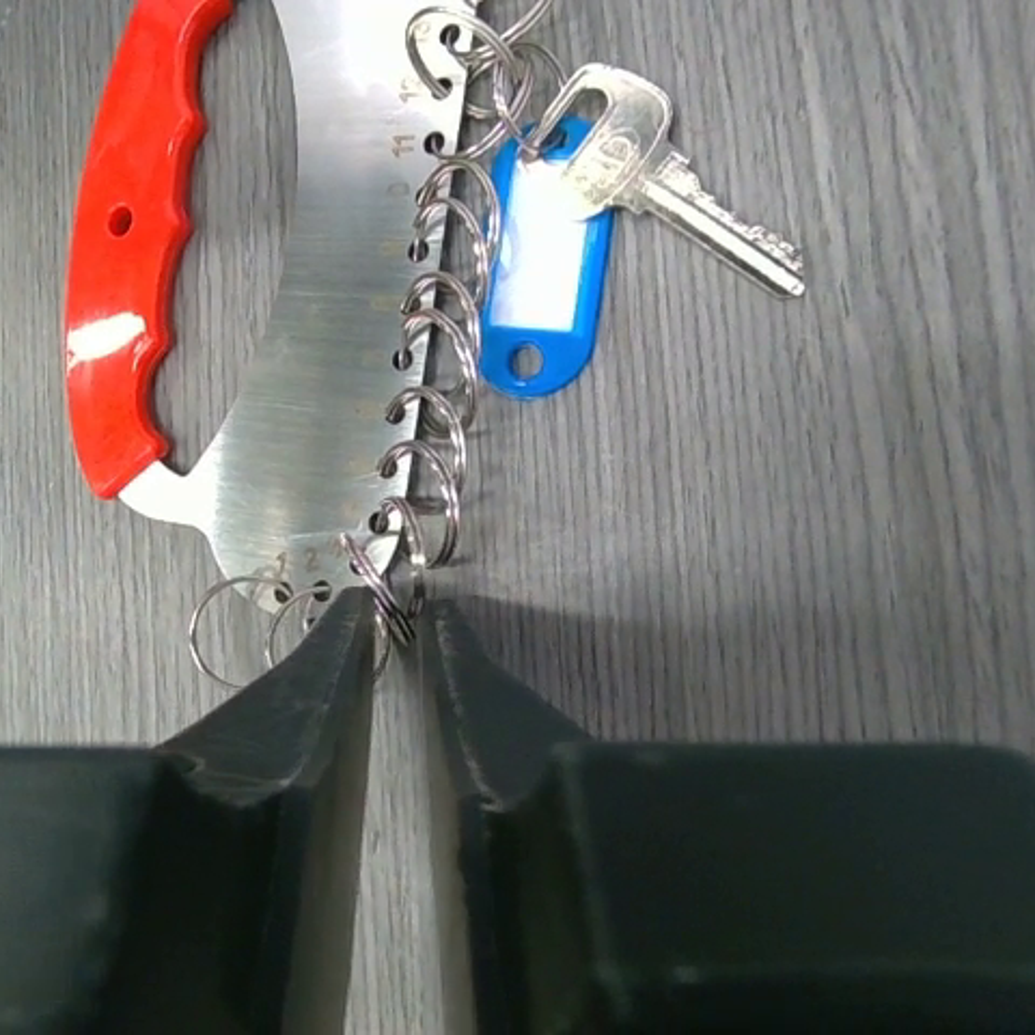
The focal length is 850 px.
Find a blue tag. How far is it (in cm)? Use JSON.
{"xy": [542, 313], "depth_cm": 14.6}
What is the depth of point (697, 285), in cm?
13.8
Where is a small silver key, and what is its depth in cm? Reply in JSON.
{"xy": [628, 167], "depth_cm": 14.1}
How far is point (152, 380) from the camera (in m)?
0.181
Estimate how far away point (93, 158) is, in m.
0.183
